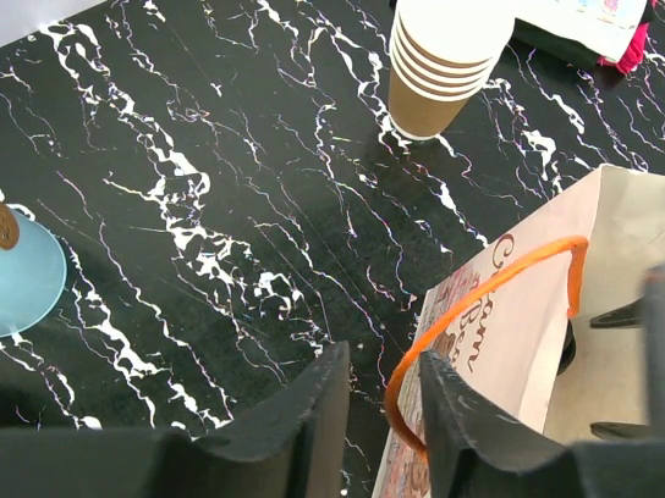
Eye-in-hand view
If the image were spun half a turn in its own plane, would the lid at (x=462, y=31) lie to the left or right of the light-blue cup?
Left.
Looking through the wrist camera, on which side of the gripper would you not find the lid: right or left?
Left.
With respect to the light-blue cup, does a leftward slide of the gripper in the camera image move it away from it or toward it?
Toward it.
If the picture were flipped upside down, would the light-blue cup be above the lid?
Yes.
